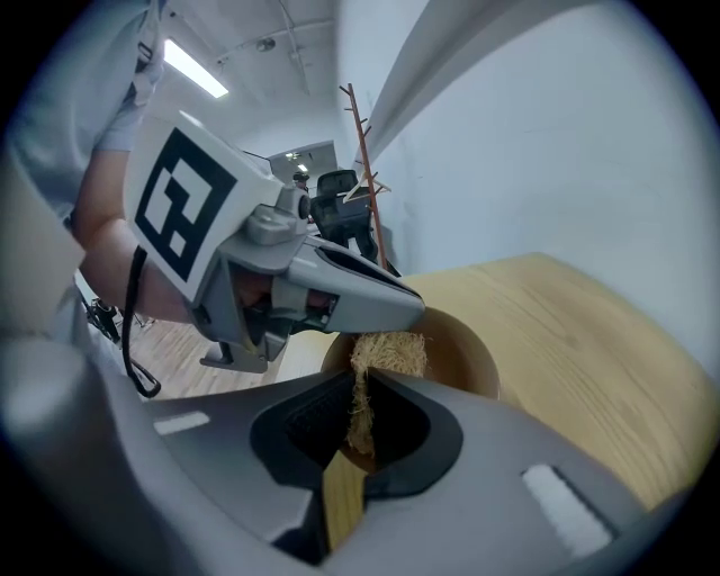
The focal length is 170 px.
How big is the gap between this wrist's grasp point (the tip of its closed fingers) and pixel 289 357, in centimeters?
13.0

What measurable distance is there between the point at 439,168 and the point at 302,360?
88.6 cm

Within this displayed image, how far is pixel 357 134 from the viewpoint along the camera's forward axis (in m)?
1.34

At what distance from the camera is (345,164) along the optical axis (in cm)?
258.9

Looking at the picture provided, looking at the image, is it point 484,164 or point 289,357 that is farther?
point 484,164

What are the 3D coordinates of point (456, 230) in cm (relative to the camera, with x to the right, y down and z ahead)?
(41.8, -24.7, 68.4)

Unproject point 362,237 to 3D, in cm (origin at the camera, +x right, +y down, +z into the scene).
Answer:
(0.1, -37.9, 132.8)

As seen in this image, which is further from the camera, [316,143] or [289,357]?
[316,143]

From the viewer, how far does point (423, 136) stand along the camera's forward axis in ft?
2.14

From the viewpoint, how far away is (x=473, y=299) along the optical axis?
0.781ft

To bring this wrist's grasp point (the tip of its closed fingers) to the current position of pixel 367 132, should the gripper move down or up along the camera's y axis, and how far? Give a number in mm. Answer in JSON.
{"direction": "up", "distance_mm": 981}

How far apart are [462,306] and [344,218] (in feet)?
3.74

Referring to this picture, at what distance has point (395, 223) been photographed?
1511 millimetres

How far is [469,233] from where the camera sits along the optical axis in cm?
60.2

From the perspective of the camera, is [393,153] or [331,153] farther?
[331,153]

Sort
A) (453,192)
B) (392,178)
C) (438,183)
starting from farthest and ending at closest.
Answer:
(392,178), (438,183), (453,192)

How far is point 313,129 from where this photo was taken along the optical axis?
7.425ft

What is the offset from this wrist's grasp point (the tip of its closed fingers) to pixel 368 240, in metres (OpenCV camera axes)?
(0.054, -0.423, 1.256)

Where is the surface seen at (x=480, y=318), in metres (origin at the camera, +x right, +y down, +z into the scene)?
(0.160, 0.046, 0.201)

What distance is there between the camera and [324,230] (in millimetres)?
1217

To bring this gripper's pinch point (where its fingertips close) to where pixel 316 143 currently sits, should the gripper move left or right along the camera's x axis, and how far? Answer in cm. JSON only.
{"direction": "left", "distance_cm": 79.8}

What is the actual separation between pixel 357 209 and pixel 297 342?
45.67 inches

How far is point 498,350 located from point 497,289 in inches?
5.21

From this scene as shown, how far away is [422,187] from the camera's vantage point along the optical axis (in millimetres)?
858

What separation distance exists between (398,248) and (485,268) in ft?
4.39

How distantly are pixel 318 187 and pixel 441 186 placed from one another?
80.1 centimetres

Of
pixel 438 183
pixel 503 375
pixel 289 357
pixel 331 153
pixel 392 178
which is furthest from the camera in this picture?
pixel 331 153
